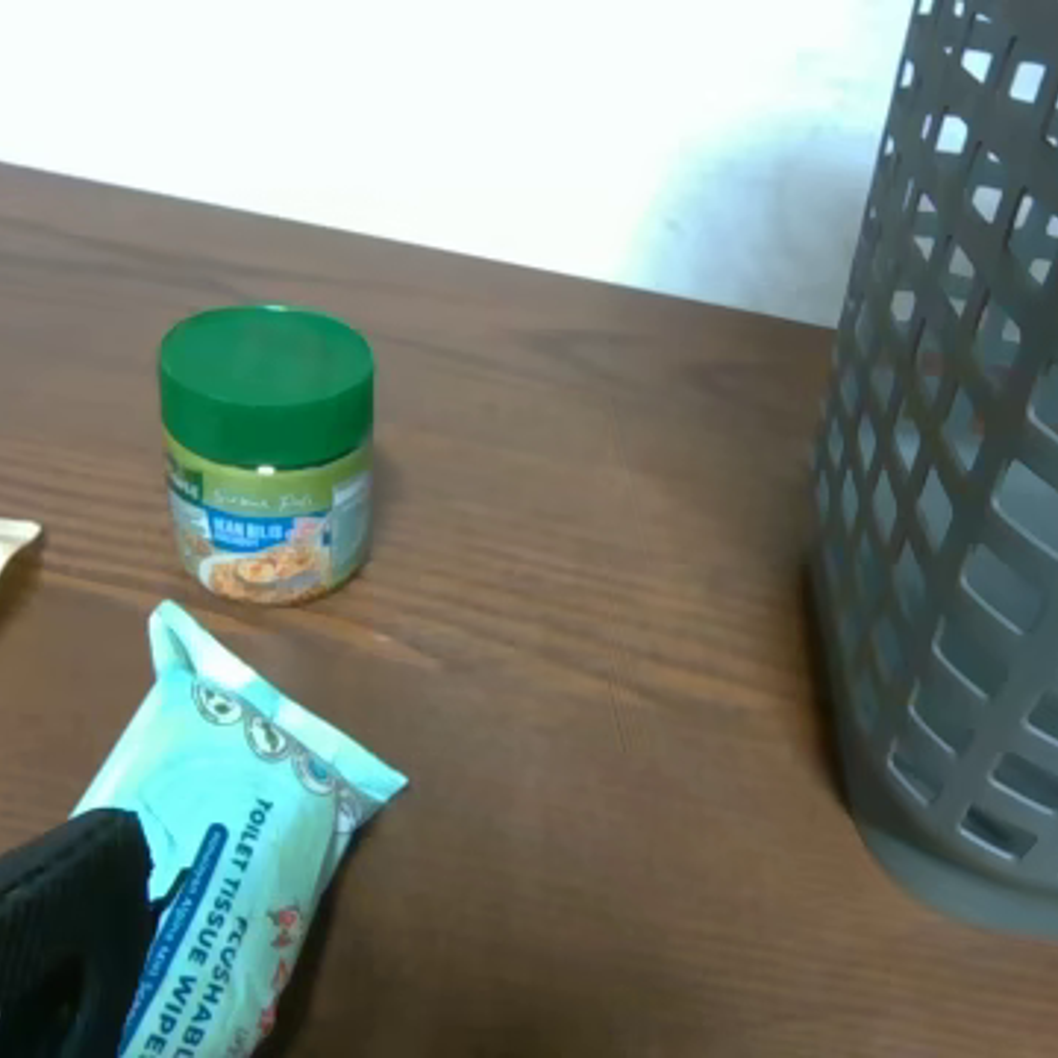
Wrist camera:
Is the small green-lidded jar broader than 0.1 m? no
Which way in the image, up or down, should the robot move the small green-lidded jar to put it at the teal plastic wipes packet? down
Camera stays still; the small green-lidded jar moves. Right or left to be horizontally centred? right
